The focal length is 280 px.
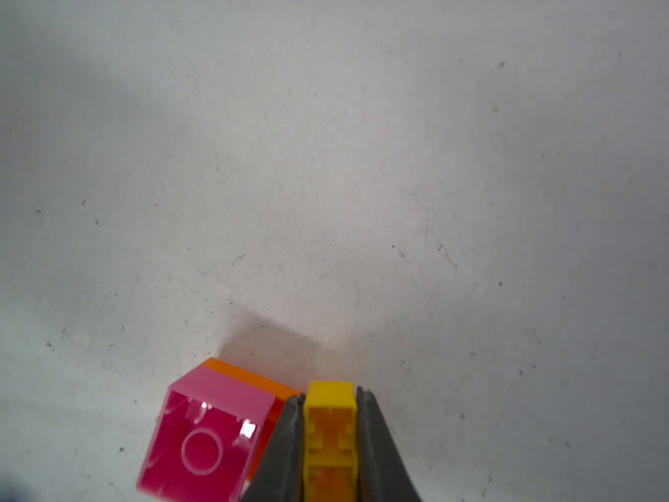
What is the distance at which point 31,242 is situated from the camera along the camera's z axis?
0.133 m

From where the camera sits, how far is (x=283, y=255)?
0.428 feet

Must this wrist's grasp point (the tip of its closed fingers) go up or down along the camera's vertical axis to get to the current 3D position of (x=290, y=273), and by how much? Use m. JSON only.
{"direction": "up", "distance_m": 0.041}

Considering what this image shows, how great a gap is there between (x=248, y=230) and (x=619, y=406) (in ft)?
0.595

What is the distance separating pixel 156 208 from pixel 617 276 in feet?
0.700

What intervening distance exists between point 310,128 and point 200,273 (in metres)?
0.082

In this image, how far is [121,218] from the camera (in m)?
0.132

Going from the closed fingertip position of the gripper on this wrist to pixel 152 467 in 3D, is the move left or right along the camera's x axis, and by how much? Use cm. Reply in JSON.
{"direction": "left", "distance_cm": 6.5}

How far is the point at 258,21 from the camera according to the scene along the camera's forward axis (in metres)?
0.135

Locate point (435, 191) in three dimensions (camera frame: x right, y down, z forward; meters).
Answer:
(0.046, -0.026, 0.131)

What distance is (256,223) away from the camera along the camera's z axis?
0.430 feet

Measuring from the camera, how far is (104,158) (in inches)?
5.26

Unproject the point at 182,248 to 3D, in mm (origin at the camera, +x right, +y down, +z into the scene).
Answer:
(-72, -1, 131)

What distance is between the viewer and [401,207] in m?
0.131

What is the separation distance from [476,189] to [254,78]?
0.116 m

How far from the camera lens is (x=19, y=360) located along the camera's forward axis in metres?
0.131

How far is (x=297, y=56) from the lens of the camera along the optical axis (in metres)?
0.134

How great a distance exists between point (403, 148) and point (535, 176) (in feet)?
0.202

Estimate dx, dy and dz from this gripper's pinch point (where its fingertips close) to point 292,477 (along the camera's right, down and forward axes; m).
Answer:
(-0.009, 0.000, -0.028)

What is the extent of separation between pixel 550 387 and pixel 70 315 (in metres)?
0.223

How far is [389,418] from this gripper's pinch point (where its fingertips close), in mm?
47

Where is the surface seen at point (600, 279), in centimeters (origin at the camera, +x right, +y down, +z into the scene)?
(11.9, 1.2, 12.8)
